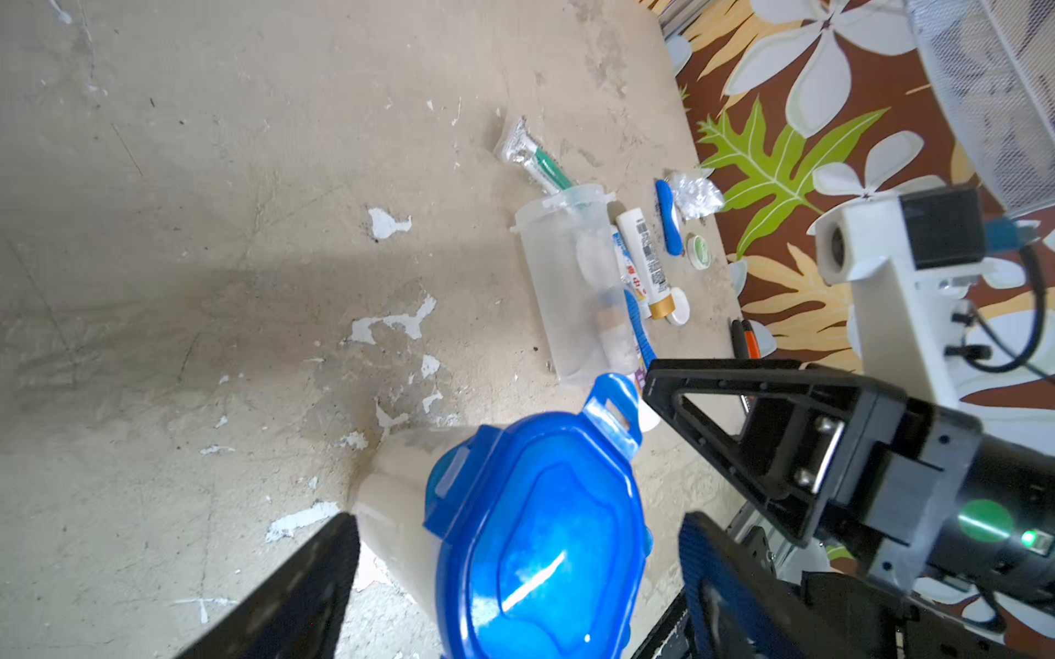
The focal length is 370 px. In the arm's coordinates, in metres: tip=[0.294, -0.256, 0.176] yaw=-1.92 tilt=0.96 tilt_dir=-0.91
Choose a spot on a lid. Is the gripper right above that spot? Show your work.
Lid: at (540, 472)
Going straight down, the gripper lands at: (484, 522)
Offset right in the picture ≈ 0.019 m
Offset up in the picture ≈ 0.013 m
Picture right, in the arm's axes = (cos(yaw), sin(yaw)) = (cos(-1.92), sin(-1.92)) = (-0.342, -0.940)
Picture up, in the arm's axes = (-sin(yaw), cos(yaw)) = (0.940, -0.342)
Move = offset right * picture right + offset up * picture up = 0.019 * (-0.342, -0.940) + 0.013 * (0.940, -0.342) = (0.006, -0.022) m
Goal = tip + move = (0.294, -0.256) + (0.006, -0.022) = (0.300, -0.278) m
Length of the move = sqrt(0.006^2 + (-0.022)^2) = 0.023 m
Lined up (within 0.02 m)? 0.023 >= 0.02, so no
